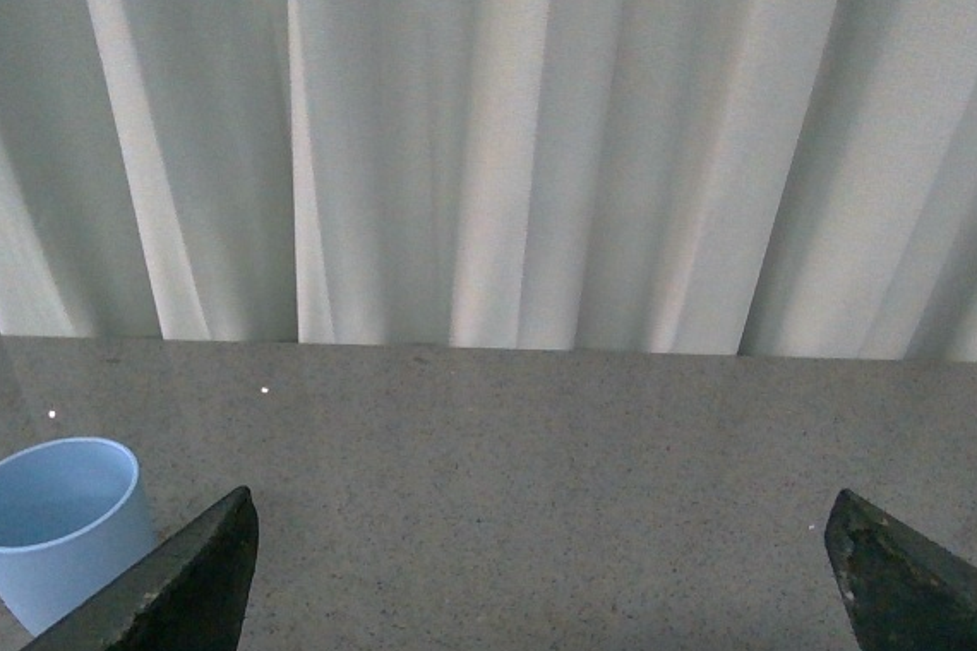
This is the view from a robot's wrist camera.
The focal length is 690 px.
distance from fingertips to the blue cup? Use cm. Just the number.

36.9

